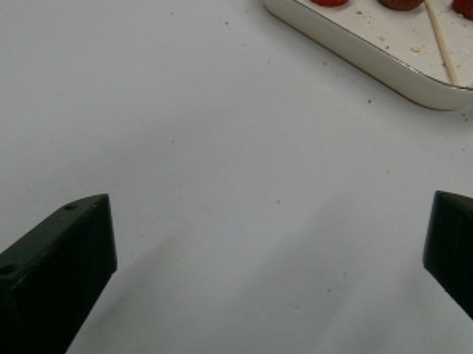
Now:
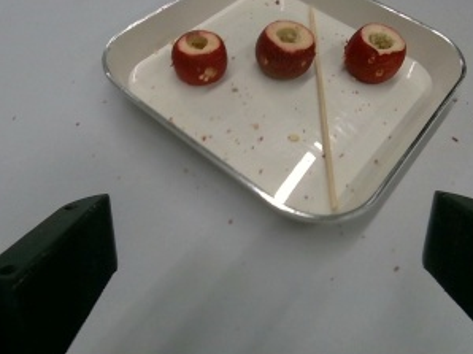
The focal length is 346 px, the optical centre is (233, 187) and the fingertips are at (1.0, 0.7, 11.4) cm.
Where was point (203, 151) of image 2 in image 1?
[343, 47]
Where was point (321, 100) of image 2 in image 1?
[436, 27]
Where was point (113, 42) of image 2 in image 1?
out of view
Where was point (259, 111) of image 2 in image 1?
[382, 29]
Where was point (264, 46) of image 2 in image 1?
out of view
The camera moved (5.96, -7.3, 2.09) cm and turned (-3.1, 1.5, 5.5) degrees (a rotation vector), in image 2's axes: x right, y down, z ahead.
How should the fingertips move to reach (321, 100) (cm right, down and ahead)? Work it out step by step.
Match in image 1: (436, 27)
Lens distortion: small
Corrected for the turn = (436, 27) rotated by (3.1, -1.5, -5.5) degrees = (412, -13)
Disparity in y = -13 - 100 = -113 px
Pixels from centre = -13 - 187 = -200 px
Depth = (focal length * move down - pixels from centre * move ahead) / disparity = (346 * (-7.3) - (-200) * 2.09) / (-113) = (-2525.8 - (-418)) / (-113) = -2107.8 / (-113) = 18.7 cm
Right of the camera = (x - centre x) * depth / focal length = (321 - 233) * 18.7 / 346 = 4.8 cm
Down from the camera = (y - centre y) * depth / focal length = (100 - 187) * 18.7 / 346 = -4.7 cm
Offset = (right, down, depth) - fingertips = (4.8, -4.7, 18.7) - (1.0, 0.7, 11.4) = (3.8, -5.4, 7.3) cm
Is that point where the fingertips would close? no
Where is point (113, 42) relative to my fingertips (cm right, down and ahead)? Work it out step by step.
Match in image 1: out of view, so can't triangulate
Depth ≈ 17.5 cm
Right of the camera = (x - centre x) * depth / focal length = (113 - 233) * 17.5 / 346 = -6.1 cm
Down from the camera = (y - centre y) * depth / focal length = (42 - 187) * 17.5 / 346 = -7.3 cm
Offset = (right, down, depth) - fingertips = (-6.1, -7.3, 17.5) - (1.0, 0.7, 11.4) = (-7.1, -8.0, 6.1) cm
Is that point where the fingertips would close? no
